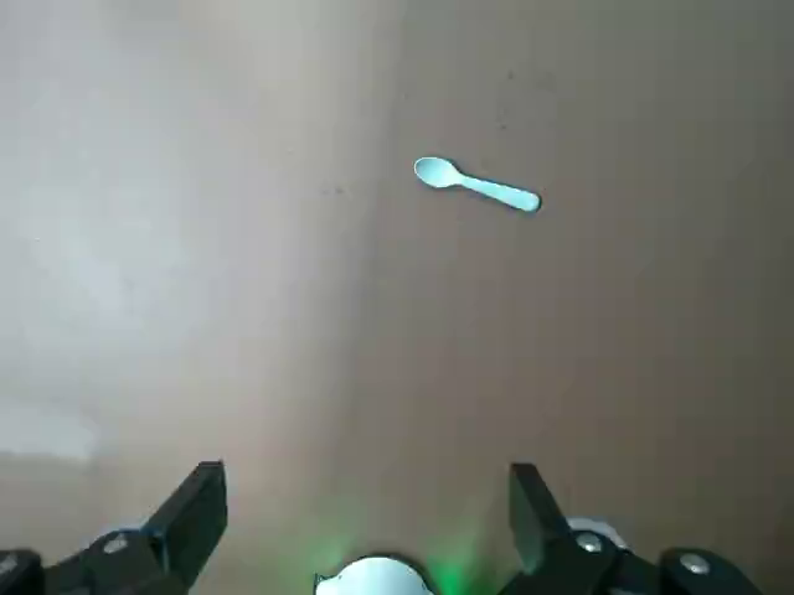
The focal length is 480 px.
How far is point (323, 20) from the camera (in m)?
0.548
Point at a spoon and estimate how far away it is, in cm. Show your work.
Pixel: (437, 172)
Endpoints: (415, 164), (535, 210)
Size in pixels = sqrt((535 - 415)^2 + (210 - 164)^2) = 129 px
Actual size: about 15.8 cm
Depth = focal length * actual size / size in pixels = 480 * 15.8 / 129 = 58.8 cm
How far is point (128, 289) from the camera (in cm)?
62.3
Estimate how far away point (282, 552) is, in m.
0.706
